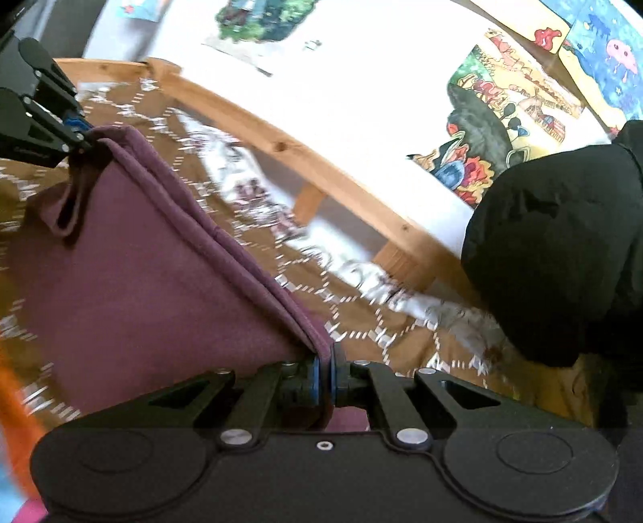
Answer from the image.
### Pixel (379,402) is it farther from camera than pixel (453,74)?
nope

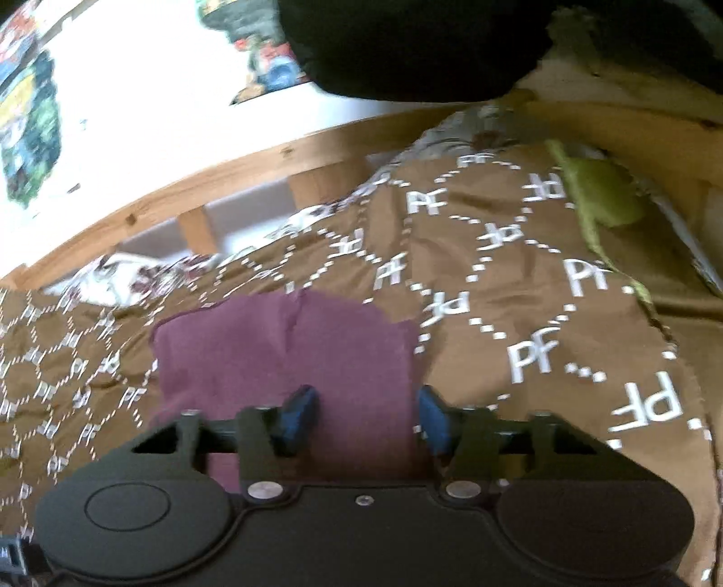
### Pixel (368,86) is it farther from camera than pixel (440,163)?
nope

